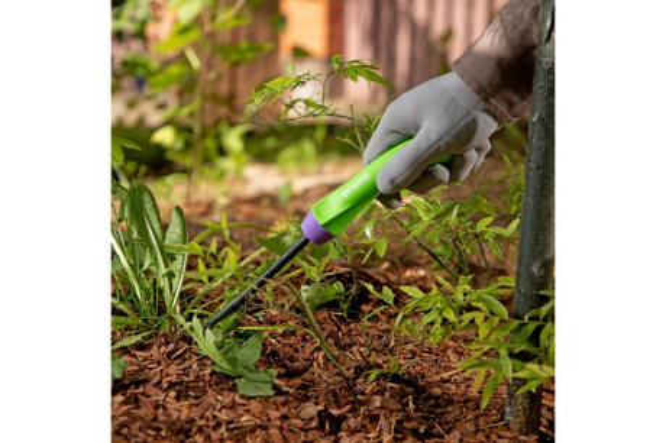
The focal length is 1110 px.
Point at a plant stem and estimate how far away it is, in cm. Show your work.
Position in the image: (322, 340)
Edge pixels: (291, 285), (358, 403)
Span in the image = sqrt((358 - 291)^2 + (403 - 285)^2) = 136 px
True span: about 12.2 cm
Depth = focal length * true span / span in the image = 1110 * 12.2 / 136 = 99.6 cm
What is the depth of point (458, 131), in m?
1.017
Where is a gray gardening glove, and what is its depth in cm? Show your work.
Position in the image: (432, 136)
Edge pixels: (377, 184), (475, 96)
Span in the image = sqrt((475 - 377)^2 + (184 - 96)^2) = 132 px
True span: about 12.3 cm
Depth = focal length * true span / span in the image = 1110 * 12.3 / 132 = 103.4 cm
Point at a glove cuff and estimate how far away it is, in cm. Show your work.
Position in the image: (469, 102)
Edge pixels: (445, 76), (495, 129)
Span in the image = sqrt((495 - 445)^2 + (129 - 76)^2) = 73 px
True span: about 6.8 cm
Depth = focal length * true span / span in the image = 1110 * 6.8 / 73 = 103.4 cm
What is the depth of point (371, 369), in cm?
104.2
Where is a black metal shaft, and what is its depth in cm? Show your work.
Position in the image: (259, 281)
Edge pixels: (204, 327), (307, 238)
Span in the image = sqrt((307 - 204)^2 + (327 - 238)^2) = 136 px
True span: about 13.0 cm
Depth = focal length * true span / span in the image = 1110 * 13.0 / 136 = 106.1 cm
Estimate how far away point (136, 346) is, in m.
1.059
